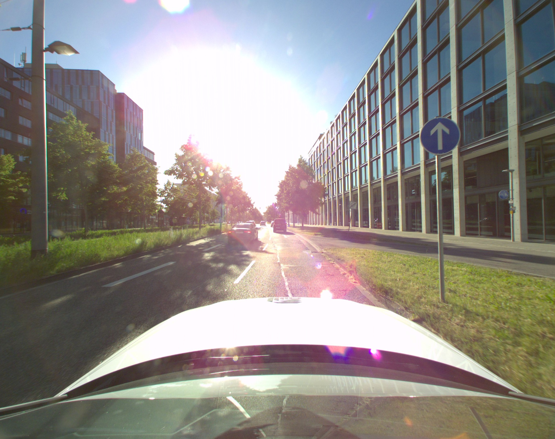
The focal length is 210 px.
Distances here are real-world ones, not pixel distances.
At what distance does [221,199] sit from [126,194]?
480 inches

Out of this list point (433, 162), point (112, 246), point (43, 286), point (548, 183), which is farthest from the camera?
point (433, 162)

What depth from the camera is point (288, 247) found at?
12019 millimetres

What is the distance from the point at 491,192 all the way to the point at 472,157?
3394 mm

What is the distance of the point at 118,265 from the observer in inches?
285

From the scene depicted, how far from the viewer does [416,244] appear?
43.8ft

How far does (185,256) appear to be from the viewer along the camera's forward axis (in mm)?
9166

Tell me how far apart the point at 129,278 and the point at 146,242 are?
4640 millimetres

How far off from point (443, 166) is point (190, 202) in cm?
4856

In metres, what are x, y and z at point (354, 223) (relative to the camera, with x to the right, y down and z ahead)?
(16.86, 1.21, 47.64)

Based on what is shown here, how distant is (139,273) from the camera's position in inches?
239

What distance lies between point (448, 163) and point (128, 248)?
26030mm

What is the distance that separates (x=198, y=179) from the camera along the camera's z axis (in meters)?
20.0

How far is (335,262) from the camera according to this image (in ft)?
24.9

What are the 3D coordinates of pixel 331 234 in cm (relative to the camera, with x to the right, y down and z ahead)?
(501, 158, 2072)

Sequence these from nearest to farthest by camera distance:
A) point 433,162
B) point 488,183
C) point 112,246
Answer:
1. point 112,246
2. point 488,183
3. point 433,162

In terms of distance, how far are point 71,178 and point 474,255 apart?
29.2 m

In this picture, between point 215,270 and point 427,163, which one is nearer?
point 215,270

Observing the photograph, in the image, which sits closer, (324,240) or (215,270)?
(215,270)

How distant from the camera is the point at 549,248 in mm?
10387

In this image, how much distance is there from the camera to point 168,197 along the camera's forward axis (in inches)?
1588

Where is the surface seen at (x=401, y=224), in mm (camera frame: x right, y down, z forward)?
(14575, 786, 25145)

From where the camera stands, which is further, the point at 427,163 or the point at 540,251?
the point at 427,163
